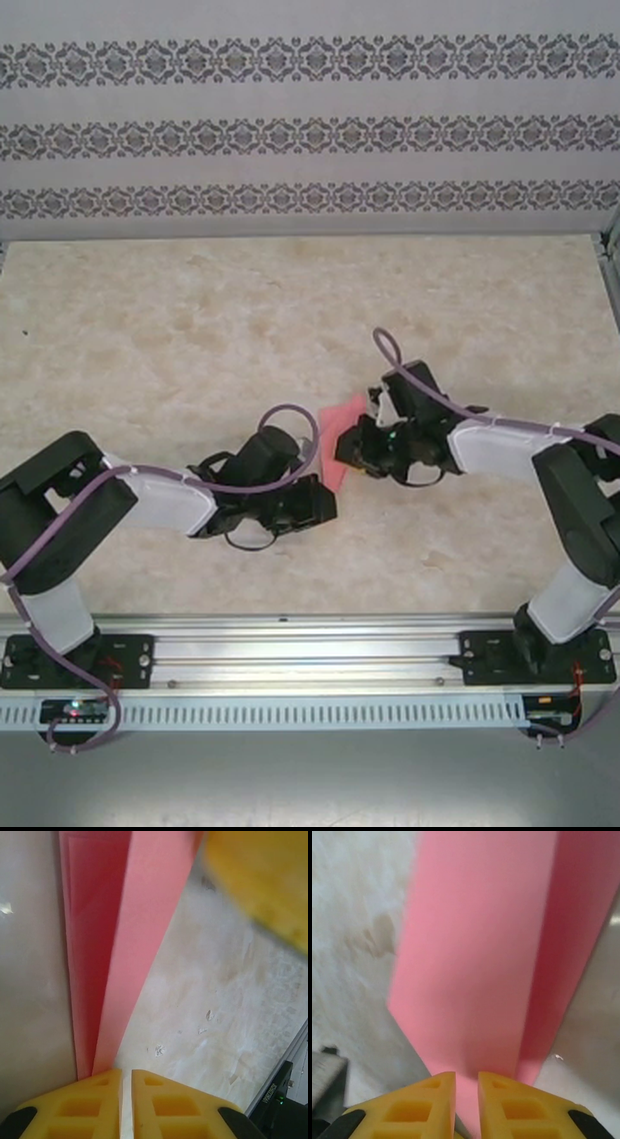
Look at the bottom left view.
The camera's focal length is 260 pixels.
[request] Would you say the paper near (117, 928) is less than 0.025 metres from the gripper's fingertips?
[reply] No
